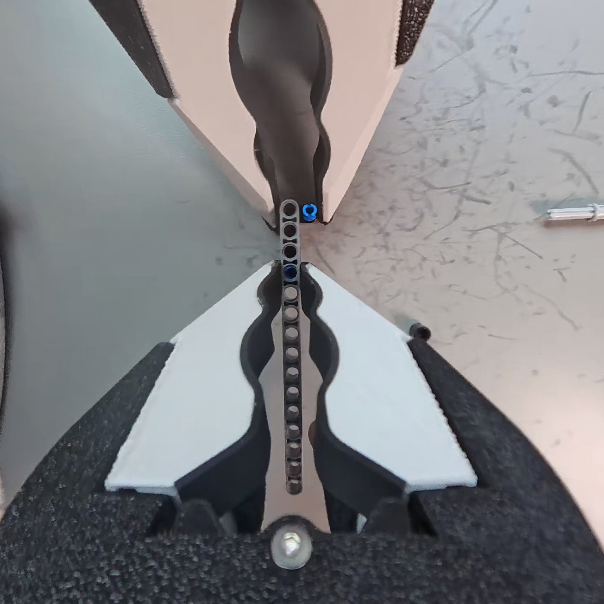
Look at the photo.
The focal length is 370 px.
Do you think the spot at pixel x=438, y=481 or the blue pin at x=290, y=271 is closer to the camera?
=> spot at pixel x=438, y=481
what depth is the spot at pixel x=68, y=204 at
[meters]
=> 0.165
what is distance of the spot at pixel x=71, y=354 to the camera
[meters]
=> 0.175
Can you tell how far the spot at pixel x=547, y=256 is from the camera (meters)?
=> 0.163
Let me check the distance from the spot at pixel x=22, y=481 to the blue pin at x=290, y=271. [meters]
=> 0.174
